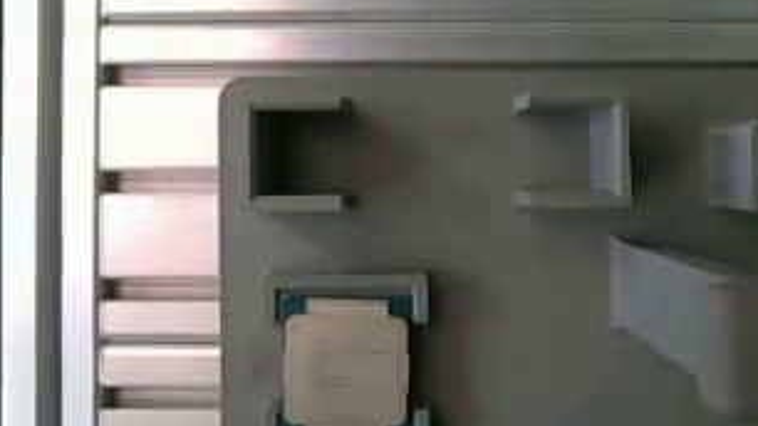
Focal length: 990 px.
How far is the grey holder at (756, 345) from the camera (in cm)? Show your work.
True size: about 2.9 cm
Opposite edges: (706, 401), (735, 276)
Size in the image = sqrt((735 - 706)^2 + (401 - 276)^2) = 128 px
Distance = focal length * true size / size in the image = 990 * 2.9 / 128 = 22.4 cm
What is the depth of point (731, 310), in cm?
21.8
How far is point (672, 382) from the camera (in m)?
0.35
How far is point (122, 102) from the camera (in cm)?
36.7
